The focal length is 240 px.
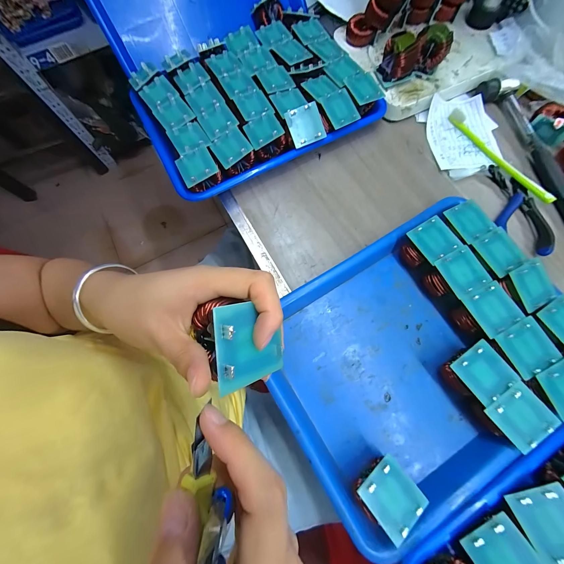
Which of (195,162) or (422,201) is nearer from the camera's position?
(195,162)

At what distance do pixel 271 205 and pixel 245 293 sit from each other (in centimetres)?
24.5

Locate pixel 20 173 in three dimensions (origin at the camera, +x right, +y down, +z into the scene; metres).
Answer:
(-1.315, -0.544, 1.232)

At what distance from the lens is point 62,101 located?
1.002 metres

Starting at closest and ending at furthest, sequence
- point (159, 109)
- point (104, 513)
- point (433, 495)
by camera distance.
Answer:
1. point (104, 513)
2. point (433, 495)
3. point (159, 109)

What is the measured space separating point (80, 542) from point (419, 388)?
30.2 centimetres

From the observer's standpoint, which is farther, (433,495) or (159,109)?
(159,109)

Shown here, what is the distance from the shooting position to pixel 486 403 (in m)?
0.231

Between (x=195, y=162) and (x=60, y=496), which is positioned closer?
(x=60, y=496)

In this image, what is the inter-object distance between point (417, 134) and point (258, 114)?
9.80 inches

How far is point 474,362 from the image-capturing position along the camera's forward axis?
23.9cm

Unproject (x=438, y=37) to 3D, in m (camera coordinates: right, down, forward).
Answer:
(0.220, -0.344, 0.344)

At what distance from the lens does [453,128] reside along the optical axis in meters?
0.383

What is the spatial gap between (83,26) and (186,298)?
1.333 meters

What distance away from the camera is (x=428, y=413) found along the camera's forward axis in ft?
0.873

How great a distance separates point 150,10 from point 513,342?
2.300 feet

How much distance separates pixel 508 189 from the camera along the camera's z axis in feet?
1.141

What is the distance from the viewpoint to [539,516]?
206 mm

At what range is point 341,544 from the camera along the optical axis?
1.648ft

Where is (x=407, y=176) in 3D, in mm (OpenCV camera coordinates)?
(187, -157, 364)

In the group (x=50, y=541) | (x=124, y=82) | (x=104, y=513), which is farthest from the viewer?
(x=124, y=82)

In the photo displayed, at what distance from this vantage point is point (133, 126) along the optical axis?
4.040 feet

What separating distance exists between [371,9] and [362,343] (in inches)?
19.52
